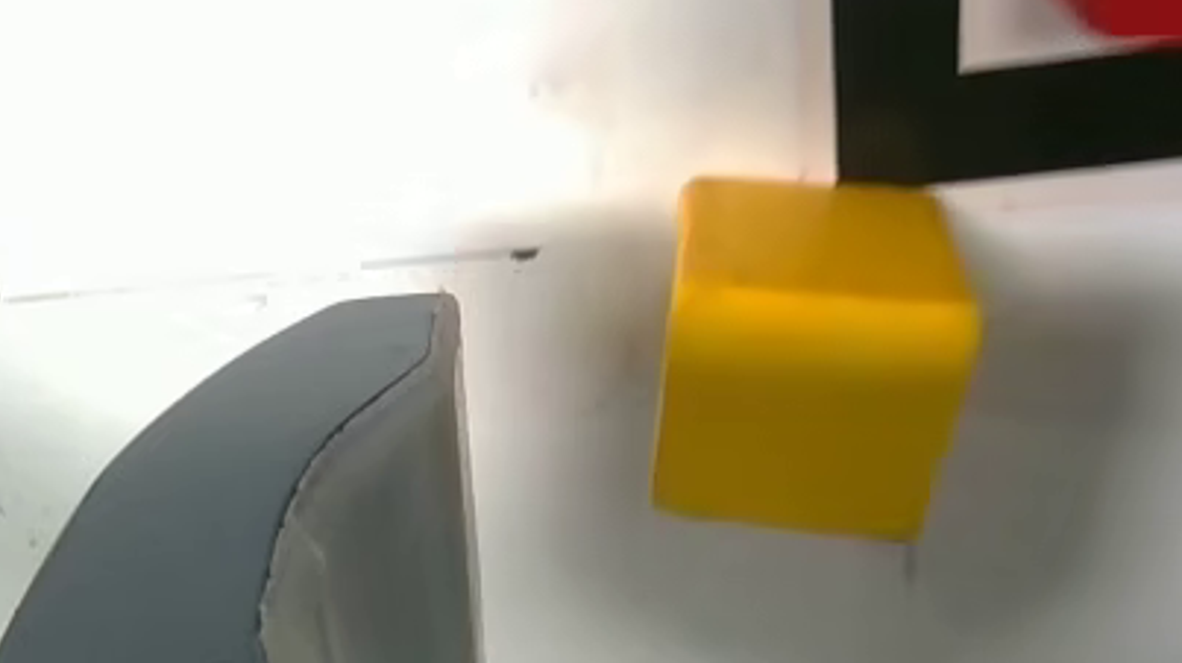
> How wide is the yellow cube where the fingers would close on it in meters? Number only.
0.038
